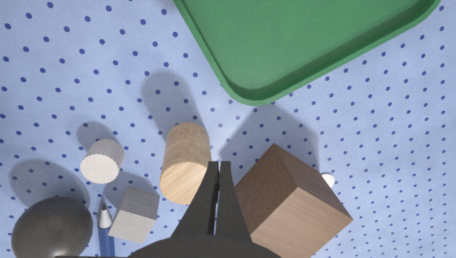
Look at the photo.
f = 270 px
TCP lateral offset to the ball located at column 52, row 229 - Left by 5.0in
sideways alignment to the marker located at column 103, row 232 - Left by 4.5in
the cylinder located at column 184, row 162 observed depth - 6.7in
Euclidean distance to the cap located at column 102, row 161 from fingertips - 4.6in
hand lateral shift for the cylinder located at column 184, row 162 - Left by 1.0in
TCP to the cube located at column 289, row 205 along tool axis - 1.3in
